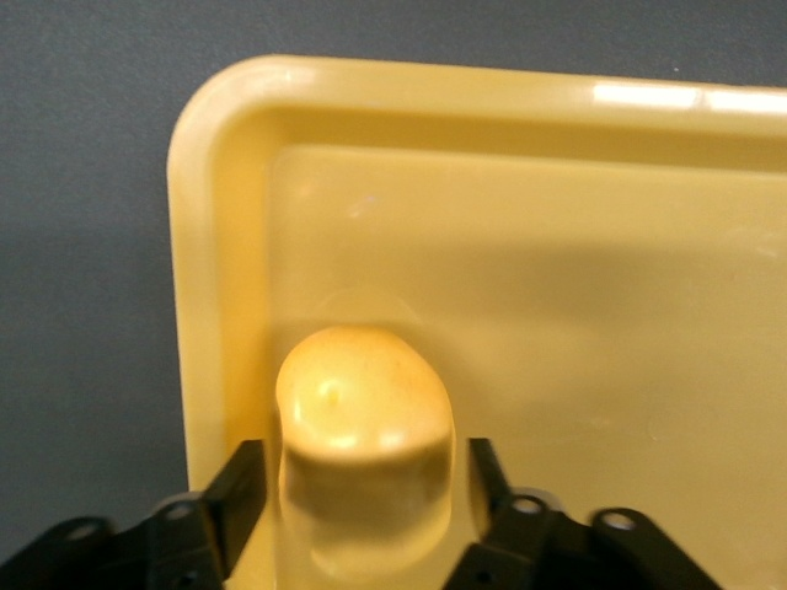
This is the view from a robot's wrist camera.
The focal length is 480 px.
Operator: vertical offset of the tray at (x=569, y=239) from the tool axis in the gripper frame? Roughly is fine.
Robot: 0.08 metres up
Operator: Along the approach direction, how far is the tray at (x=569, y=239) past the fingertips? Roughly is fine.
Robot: 0.03 metres
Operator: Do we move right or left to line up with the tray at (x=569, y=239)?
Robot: right
